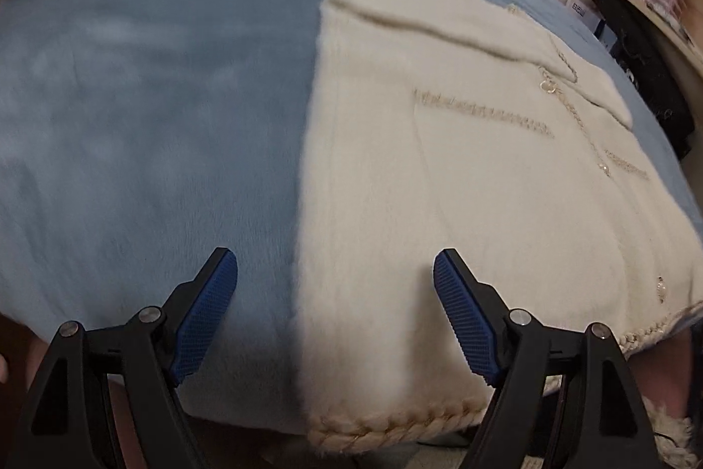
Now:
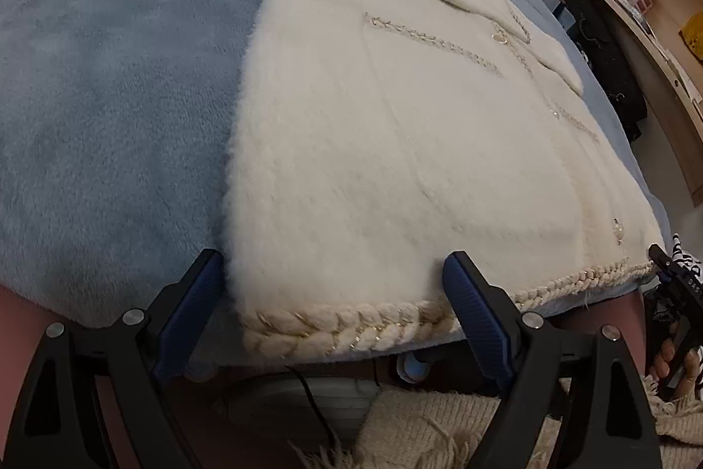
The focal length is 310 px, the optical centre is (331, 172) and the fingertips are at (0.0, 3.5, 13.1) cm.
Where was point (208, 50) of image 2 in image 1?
[262, 155]
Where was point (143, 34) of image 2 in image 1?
[197, 135]
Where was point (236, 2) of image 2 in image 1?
[285, 90]
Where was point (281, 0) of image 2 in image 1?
[330, 85]
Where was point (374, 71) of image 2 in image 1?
[425, 162]
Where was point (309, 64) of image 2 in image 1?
[363, 165]
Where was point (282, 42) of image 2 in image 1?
[334, 139]
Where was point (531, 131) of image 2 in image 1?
[578, 196]
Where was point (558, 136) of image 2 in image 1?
[607, 200]
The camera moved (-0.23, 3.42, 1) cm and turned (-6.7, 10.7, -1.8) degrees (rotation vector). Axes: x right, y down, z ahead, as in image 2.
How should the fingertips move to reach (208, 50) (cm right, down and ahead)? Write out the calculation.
Match in image 1: (262, 155)
Lens distortion: too large to triangulate
Depth by eye ≈ 14.6 cm
Right of the camera ≈ -6.5 cm
Down from the camera ≈ -6.5 cm
Offset = (right, down, depth) - fingertips = (-6.5, -6.5, 14.6) - (0.0, 3.5, 13.1) = (-6.5, -10.0, 1.5) cm
Between the fingers? no
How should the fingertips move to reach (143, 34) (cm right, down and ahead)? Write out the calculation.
Match in image 1: (197, 135)
Lens distortion: too large to triangulate
Depth by eye ≈ 13.8 cm
Right of the camera ≈ -10.6 cm
Down from the camera ≈ -7.8 cm
Offset = (right, down, depth) - fingertips = (-10.6, -7.8, 13.8) - (0.0, 3.5, 13.1) = (-10.6, -11.3, 0.7) cm
Between the fingers? no
